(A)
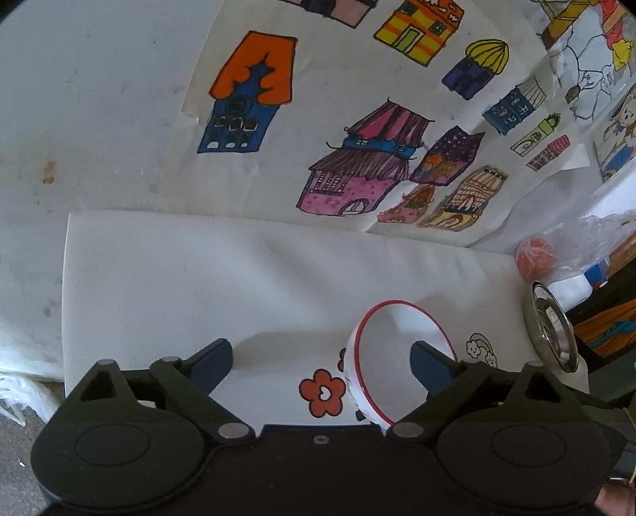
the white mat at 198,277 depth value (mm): 172
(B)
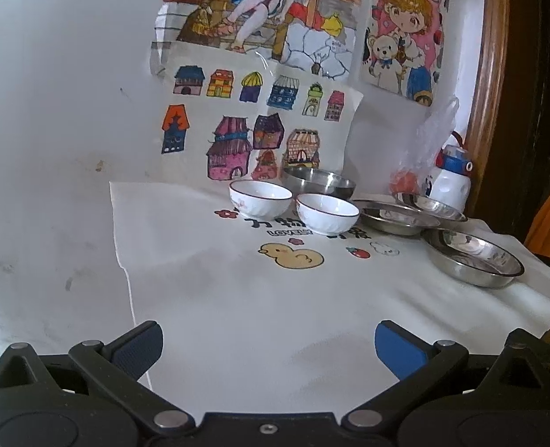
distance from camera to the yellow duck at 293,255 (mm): 366
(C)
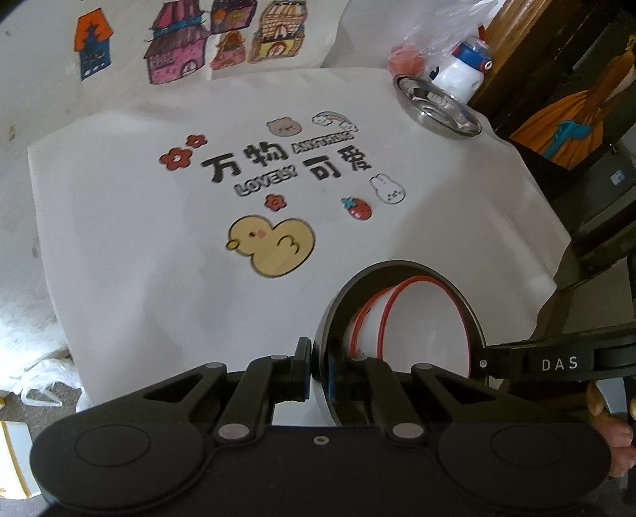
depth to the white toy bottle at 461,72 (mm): 422
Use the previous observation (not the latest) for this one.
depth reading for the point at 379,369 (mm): 214
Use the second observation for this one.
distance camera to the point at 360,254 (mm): 401
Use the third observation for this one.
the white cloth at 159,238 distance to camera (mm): 209
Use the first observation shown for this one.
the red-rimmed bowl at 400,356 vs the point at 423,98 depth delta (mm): 39
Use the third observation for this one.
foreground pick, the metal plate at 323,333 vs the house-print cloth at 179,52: metal plate
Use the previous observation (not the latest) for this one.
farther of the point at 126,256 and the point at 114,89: point at 114,89
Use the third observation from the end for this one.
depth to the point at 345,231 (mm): 264
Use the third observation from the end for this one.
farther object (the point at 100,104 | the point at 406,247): point at 406,247
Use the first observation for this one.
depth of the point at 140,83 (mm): 103
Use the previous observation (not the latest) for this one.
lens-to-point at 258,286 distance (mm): 293
